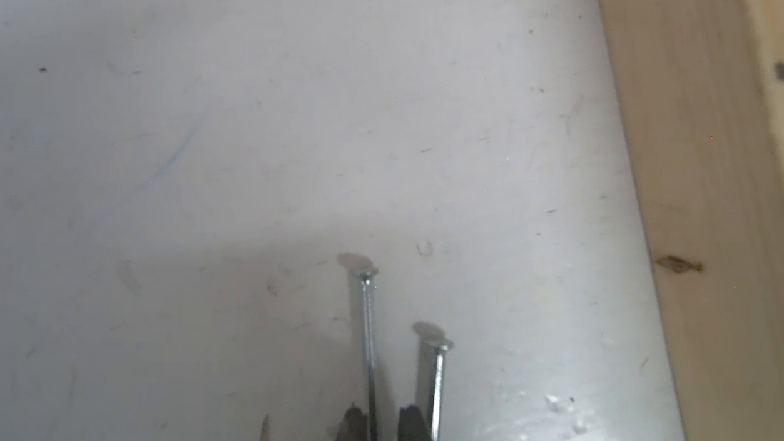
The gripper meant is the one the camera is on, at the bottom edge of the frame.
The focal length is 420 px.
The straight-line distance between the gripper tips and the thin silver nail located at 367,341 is 2 cm.
